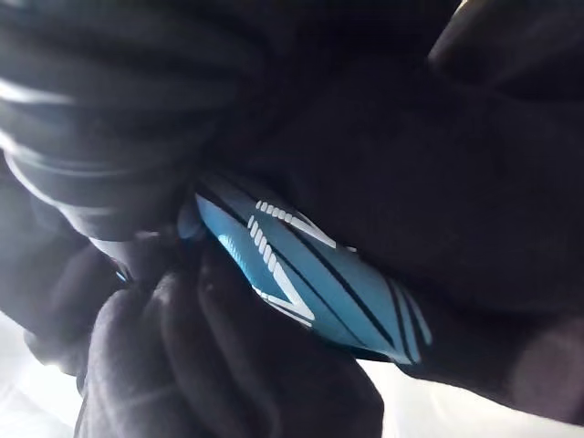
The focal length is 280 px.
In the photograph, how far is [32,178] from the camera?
6.1cm

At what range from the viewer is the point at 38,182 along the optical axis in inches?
2.45

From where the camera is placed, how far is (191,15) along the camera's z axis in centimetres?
7.4

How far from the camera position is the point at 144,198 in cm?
8.6

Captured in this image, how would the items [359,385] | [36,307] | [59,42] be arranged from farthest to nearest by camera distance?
[36,307] → [359,385] → [59,42]

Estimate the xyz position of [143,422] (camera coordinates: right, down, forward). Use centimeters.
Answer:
(-3.2, 4.3, 6.1)

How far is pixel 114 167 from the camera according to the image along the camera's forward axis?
0.076 metres

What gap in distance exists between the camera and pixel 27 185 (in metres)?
0.065

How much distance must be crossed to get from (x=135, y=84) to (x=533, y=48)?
0.149 meters

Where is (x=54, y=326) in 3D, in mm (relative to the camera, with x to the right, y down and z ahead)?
(-138, 58, 162)

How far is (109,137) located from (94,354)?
0.050 metres

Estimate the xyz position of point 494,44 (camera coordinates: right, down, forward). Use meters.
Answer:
(0.091, -0.080, 0.118)

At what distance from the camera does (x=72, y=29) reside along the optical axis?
44mm

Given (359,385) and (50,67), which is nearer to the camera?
(50,67)

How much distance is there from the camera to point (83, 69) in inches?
1.91

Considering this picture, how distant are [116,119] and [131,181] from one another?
0.081 feet

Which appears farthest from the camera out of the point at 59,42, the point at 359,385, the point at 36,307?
the point at 36,307

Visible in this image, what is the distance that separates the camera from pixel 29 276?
0.465ft

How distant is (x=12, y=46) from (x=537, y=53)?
0.172m

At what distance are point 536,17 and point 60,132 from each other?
16.8 centimetres

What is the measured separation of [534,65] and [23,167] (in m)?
0.189

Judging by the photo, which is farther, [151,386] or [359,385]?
[359,385]
